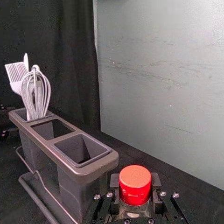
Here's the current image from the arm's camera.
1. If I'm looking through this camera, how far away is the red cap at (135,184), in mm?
138 millimeters
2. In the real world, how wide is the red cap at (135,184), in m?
0.025 meters
